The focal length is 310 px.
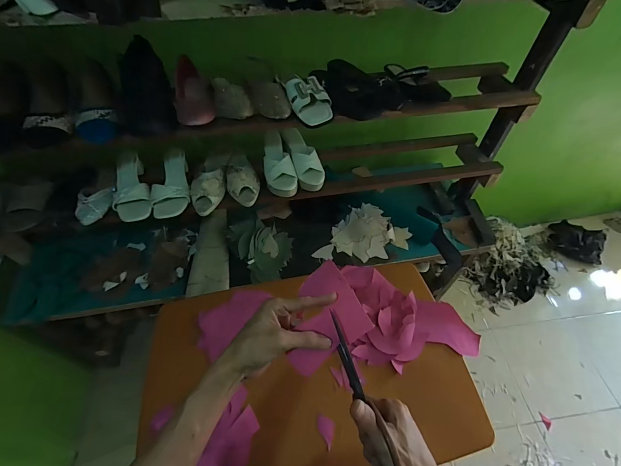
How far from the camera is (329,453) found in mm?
629

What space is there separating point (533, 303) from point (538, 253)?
0.35 meters

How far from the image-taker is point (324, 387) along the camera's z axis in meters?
0.69

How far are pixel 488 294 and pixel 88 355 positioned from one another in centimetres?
182.0

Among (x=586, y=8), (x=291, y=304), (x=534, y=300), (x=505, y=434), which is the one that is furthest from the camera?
(x=534, y=300)

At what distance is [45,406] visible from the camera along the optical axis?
1.01m

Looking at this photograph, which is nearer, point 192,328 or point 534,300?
point 192,328

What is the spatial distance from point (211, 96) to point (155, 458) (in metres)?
0.66

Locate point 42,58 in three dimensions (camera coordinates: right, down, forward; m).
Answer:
(-0.535, -0.348, 0.619)

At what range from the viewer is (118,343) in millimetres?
1382

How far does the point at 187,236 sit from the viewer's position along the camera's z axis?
103.8 centimetres

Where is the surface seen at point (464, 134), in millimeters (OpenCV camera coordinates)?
(542, -346, 1093)

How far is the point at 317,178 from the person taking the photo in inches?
33.64

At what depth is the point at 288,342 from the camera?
0.38 meters

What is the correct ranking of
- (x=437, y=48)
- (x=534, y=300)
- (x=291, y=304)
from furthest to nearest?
(x=534, y=300) → (x=437, y=48) → (x=291, y=304)

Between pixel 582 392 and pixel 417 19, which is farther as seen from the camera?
pixel 582 392

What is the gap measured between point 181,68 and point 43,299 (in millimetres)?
784

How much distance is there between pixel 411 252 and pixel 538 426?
933 millimetres

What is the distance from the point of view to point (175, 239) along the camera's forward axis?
96.8 cm

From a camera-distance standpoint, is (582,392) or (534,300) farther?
(534,300)

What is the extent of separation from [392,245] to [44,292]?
42.90 inches

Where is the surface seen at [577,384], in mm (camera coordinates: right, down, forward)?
(1157, 656, 1342)

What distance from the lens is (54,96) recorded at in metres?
0.63
